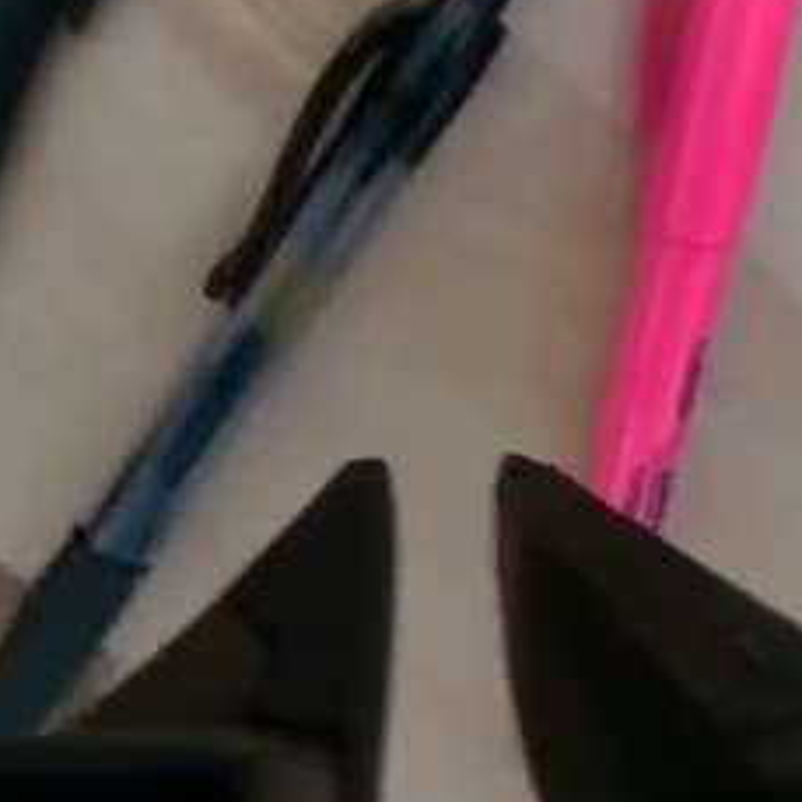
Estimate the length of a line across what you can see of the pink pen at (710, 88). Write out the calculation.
Physical span ≈ 1.5 cm
Edge pixels: (637, 71), (774, 103)
Span in pixels = √((774 − 637)² + (103 − 71)²) = 141 px
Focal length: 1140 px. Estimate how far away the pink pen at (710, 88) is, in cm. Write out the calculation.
Distance from the camera = focal length × physical span ÷ span in pixels = 1140 × 1.5 ÷ 141 = 12.1 cm
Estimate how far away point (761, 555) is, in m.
0.15
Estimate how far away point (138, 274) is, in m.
0.14
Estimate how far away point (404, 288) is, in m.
0.14
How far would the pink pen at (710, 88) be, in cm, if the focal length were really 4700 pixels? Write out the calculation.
Distance from the camera = focal length × physical span ÷ span in pixels = 4700 × 1.5 ÷ 141 = 50.0 cm
